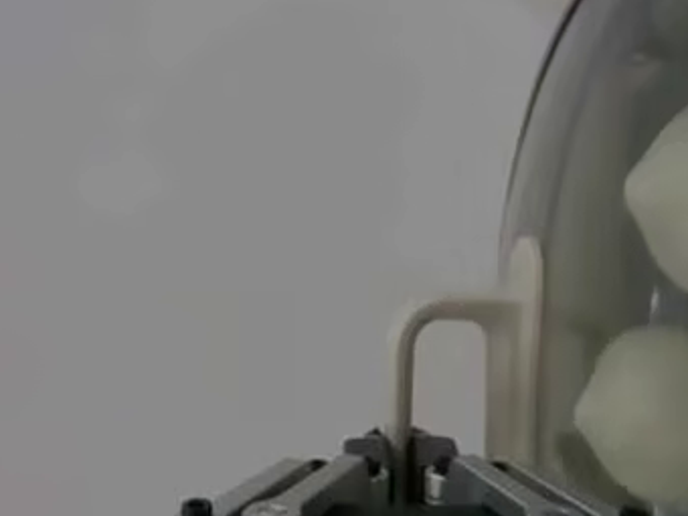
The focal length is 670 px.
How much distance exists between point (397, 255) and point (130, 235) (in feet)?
0.64

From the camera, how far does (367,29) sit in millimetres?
500

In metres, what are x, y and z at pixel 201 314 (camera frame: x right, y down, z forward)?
(-0.102, 0.041, 0.483)

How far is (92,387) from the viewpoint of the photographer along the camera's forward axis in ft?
1.56

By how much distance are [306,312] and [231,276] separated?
6.0 centimetres

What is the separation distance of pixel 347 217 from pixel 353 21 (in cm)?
14.7

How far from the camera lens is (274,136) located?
49.3 centimetres

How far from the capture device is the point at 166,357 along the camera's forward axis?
18.90 inches

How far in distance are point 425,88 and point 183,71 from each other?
179mm

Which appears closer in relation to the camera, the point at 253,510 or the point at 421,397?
the point at 253,510

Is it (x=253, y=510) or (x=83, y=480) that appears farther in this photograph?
(x=83, y=480)

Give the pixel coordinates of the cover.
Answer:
(571, 166)

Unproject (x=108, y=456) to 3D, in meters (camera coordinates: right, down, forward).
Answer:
(-0.167, 0.141, 0.474)

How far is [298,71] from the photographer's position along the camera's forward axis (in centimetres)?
49.7

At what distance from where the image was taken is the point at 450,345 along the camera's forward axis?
489 millimetres

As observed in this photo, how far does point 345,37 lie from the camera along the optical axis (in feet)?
1.64

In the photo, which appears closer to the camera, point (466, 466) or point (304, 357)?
point (466, 466)

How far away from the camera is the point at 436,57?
0.50 m
